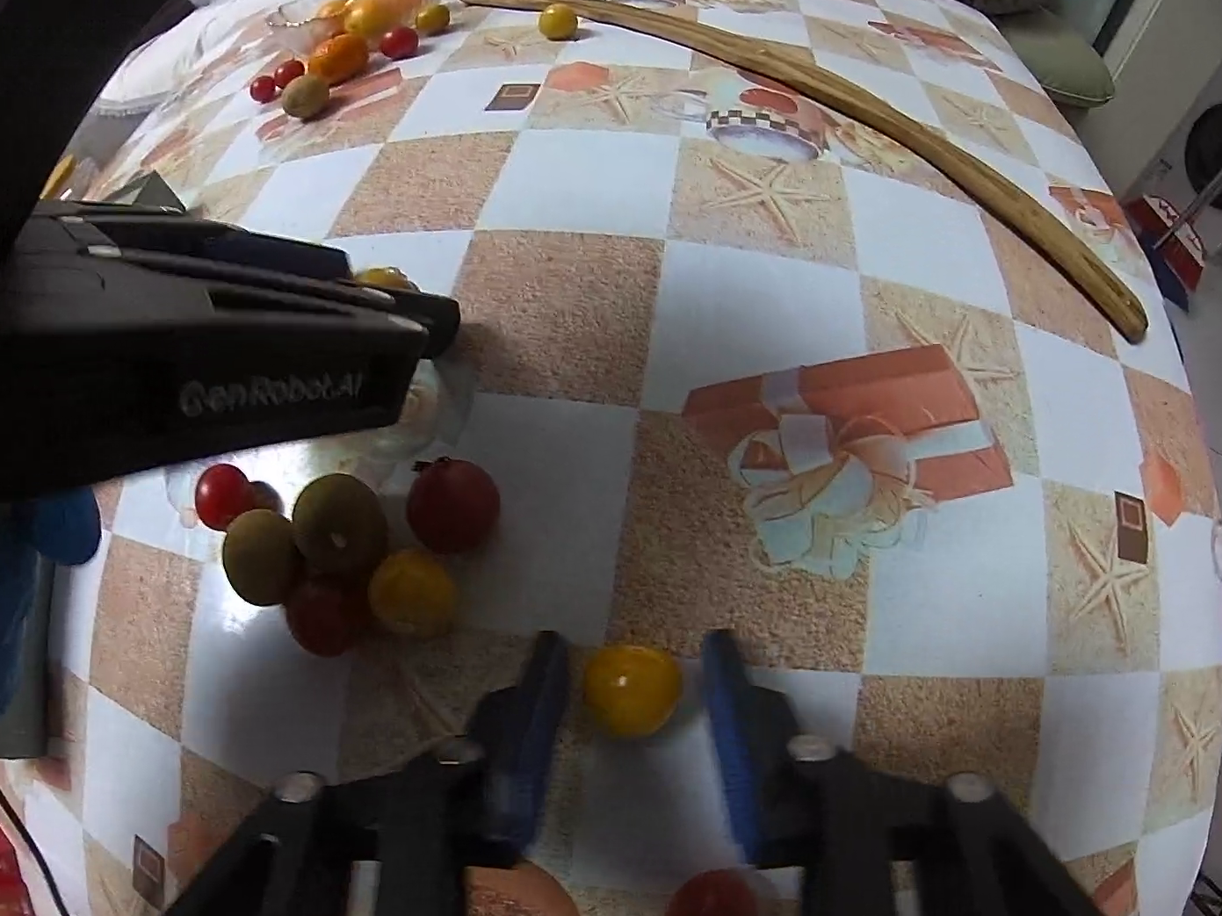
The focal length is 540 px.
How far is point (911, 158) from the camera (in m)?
0.178
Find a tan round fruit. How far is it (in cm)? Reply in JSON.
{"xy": [261, 561], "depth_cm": 11.2}
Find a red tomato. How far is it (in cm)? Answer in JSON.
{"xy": [222, 489], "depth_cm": 12.4}
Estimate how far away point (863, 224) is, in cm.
16.5
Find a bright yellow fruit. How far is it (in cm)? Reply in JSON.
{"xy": [413, 596], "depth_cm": 11.5}
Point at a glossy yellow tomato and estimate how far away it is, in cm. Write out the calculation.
Position in the image: (632, 688)
Edges: (584, 690), (681, 690)
Size in pixels = 681 − 584 = 97 px
True size ≈ 2.1 cm
Depth = focal length × true size ÷ size in pixels = 540 × 2.1 ÷ 97 = 11.7 cm
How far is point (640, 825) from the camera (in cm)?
11.6
